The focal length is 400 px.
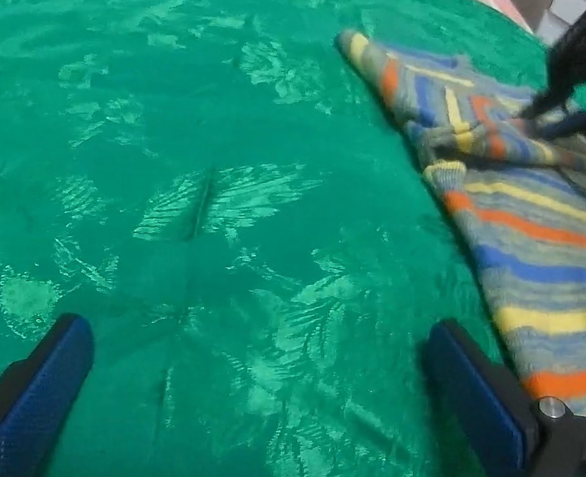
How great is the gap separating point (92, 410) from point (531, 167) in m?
0.26

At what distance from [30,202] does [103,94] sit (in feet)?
0.24

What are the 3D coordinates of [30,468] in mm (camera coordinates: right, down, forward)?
(-50, 47, 57)

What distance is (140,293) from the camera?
0.10m

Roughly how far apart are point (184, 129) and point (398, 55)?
0.22 metres

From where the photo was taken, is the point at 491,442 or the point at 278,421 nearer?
the point at 491,442

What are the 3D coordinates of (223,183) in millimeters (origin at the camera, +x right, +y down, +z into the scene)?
(-25, -20, 142)

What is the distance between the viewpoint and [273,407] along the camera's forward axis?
0.308 ft

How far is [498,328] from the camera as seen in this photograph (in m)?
0.13

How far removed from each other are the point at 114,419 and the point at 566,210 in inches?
9.83

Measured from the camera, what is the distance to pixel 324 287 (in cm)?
12.3

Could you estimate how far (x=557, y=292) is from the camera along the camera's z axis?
5.85 inches

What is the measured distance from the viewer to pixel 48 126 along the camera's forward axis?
137 mm

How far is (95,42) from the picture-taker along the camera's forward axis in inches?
7.57

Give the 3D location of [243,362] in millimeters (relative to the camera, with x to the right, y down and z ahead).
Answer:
(-12, 32, 100)

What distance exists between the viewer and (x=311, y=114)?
19.0 centimetres

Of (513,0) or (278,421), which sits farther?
(513,0)

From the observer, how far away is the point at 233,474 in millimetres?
80

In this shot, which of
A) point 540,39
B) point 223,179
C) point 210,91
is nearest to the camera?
point 223,179

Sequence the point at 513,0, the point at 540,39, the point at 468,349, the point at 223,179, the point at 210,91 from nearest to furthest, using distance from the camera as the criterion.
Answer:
1. the point at 468,349
2. the point at 223,179
3. the point at 210,91
4. the point at 540,39
5. the point at 513,0

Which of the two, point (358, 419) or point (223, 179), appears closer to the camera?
point (358, 419)

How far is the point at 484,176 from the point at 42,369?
0.21m

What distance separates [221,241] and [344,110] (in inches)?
4.58
